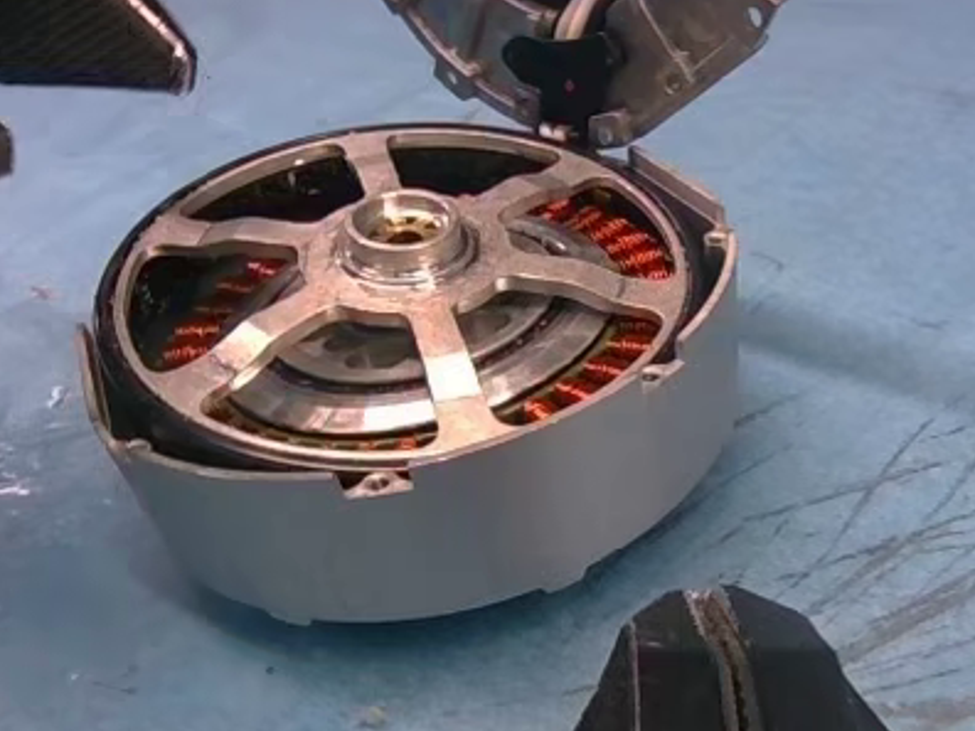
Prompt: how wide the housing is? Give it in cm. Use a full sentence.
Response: The real-world width of the housing is close to 9.0 cm.

